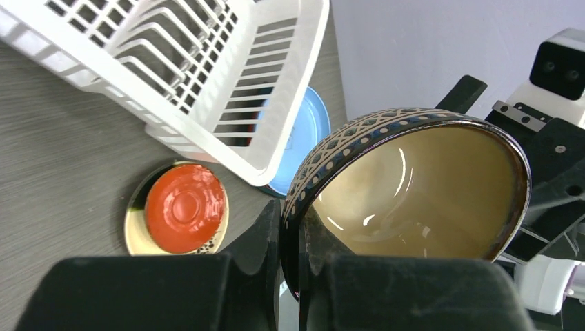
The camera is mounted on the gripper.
> is the spot at (484, 128) closer than 5 cm to the camera
Return a boolean.
False
> Between the spot at (394, 155) and the spot at (581, 176), how much farther out is the latter? Reply in plain English.
The distance from the camera to the spot at (581, 176) exceeds that to the spot at (394, 155) by 3.5 cm.
> Which is closer to the camera if you compare the spot at (242, 114) and the spot at (347, 98)? Reply in plain English.
Of the two, the spot at (242, 114) and the spot at (347, 98), the one nearest the camera is the spot at (242, 114).
